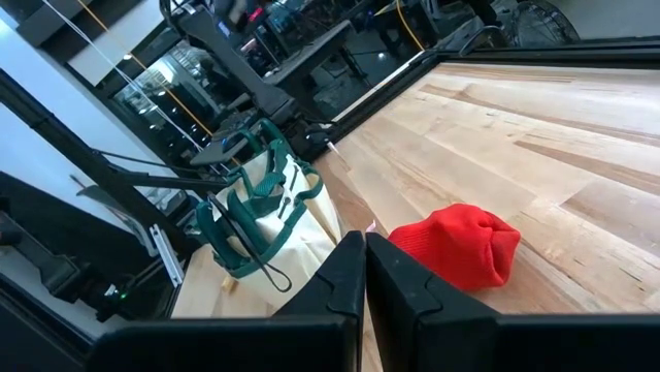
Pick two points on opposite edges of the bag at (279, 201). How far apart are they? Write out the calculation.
True size ≈ 15.3 cm
Edges: (218, 263), (312, 168)
Size in the image = √((312 − 218)² + (263 − 168)²) = 134 px
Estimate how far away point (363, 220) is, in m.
0.46
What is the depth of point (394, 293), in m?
0.07
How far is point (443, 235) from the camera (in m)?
0.25
